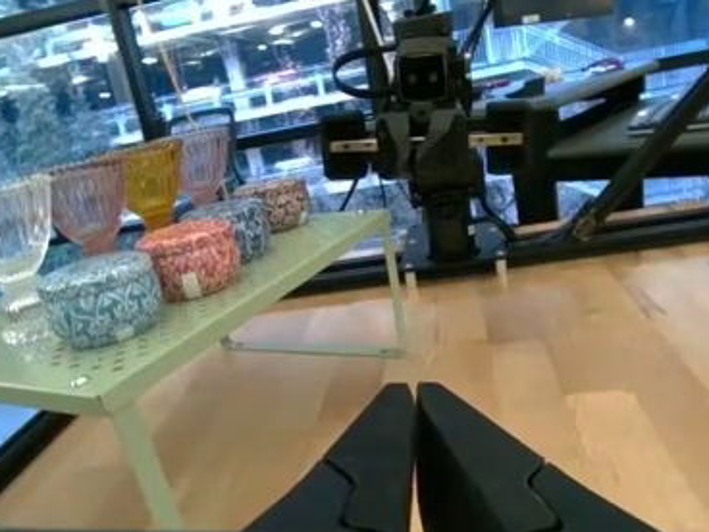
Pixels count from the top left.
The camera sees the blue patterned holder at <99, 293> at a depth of 32 cm.
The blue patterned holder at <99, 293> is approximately 6 cm in width.
